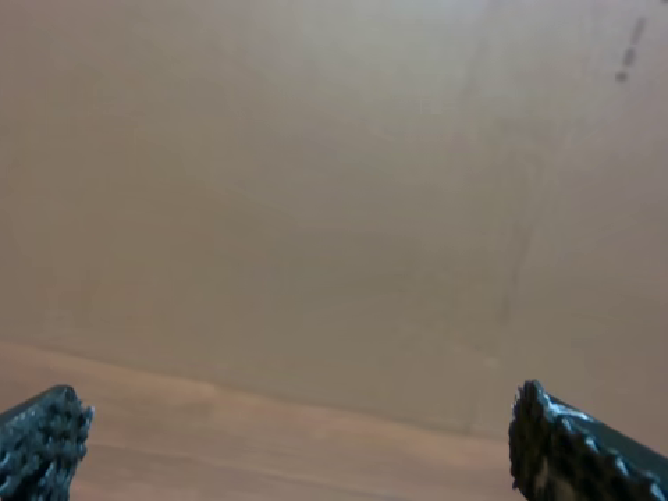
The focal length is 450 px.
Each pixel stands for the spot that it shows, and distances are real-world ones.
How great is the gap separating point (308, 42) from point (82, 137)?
31.2 cm

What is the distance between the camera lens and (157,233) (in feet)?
1.93

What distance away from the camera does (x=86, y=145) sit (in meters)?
0.56

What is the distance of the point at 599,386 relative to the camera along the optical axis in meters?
0.67

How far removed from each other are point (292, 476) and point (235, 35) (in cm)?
52.0

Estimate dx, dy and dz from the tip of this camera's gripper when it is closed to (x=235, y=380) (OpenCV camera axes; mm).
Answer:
(-132, 150, 538)

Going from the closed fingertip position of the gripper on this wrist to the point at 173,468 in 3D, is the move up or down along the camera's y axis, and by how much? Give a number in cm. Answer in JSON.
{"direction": "down", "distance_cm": 18.7}

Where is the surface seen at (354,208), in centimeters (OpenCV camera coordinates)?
(2.6, -5.6, 60.3)

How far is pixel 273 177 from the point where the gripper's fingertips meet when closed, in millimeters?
514

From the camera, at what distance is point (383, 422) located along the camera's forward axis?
634mm

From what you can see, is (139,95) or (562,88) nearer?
(139,95)

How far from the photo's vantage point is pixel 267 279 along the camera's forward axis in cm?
61.1

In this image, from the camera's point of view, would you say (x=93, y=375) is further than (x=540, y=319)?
No

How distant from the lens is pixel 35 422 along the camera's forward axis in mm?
77

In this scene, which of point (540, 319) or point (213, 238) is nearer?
point (213, 238)

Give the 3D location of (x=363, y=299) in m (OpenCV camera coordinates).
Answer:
(0.040, 0.068, 0.626)

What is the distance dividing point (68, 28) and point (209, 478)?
552 millimetres

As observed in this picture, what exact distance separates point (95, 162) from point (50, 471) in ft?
1.87

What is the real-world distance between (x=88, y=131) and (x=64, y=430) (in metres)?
0.57

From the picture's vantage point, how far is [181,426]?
0.51m

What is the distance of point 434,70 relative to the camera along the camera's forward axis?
57.9 cm

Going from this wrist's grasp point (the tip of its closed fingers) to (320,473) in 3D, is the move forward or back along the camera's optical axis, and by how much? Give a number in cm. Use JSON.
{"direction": "forward", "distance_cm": 40.2}

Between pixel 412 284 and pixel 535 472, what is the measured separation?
1.765ft

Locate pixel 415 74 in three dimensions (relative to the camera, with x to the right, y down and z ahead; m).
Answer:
(0.102, -0.222, 0.578)

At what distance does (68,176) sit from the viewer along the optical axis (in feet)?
1.86
